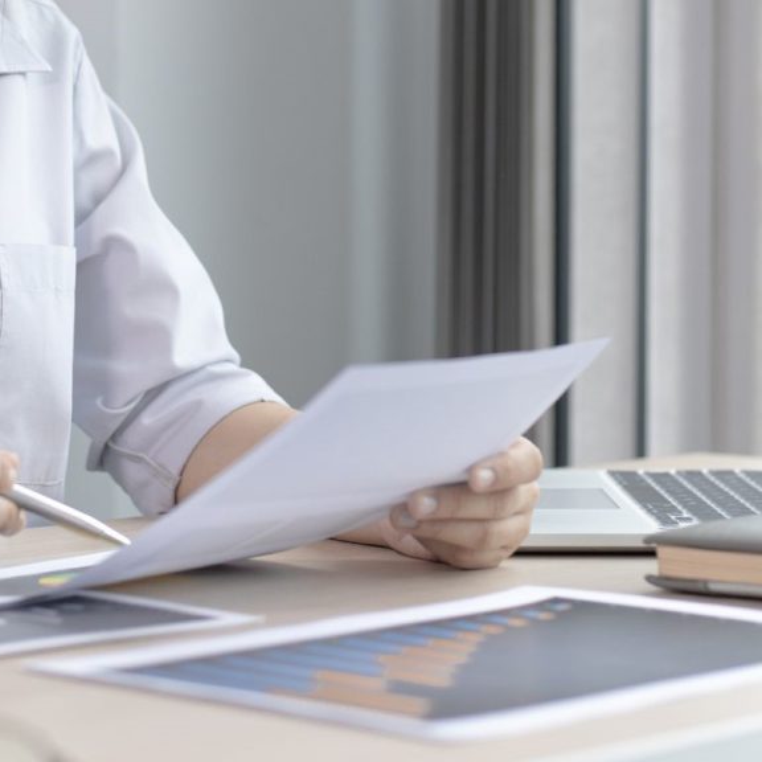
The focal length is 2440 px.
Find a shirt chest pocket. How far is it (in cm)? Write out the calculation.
Location: (33, 360)
Opposite edges: (31, 482), (36, 246)
Span in pixels = sqrt((36 - 31)**2 + (482 - 246)**2) = 236 px
Real span ~ 13.4 cm
Depth = focal length * real span / span in pixels = 2440 * 13.4 / 236 = 138.5 cm
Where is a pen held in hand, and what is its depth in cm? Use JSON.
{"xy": [45, 506], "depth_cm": 102.4}
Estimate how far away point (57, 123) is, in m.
1.431
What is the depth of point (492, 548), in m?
1.114
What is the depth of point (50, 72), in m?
1.440
